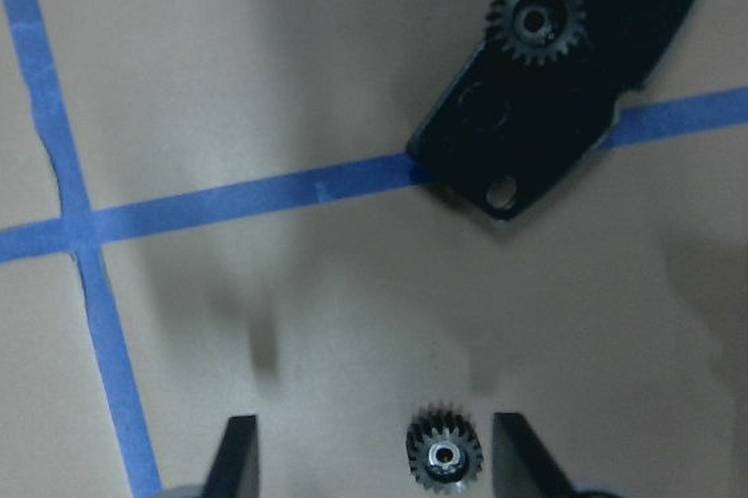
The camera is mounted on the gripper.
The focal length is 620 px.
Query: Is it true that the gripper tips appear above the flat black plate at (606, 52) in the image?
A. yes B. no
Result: B.
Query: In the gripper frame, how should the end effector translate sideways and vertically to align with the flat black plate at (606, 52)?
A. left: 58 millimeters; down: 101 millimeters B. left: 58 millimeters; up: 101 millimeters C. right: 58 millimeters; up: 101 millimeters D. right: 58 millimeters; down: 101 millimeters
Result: C.
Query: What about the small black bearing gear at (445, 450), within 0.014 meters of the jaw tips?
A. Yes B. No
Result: B.
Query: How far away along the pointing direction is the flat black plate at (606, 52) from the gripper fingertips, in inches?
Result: 0.3 inches
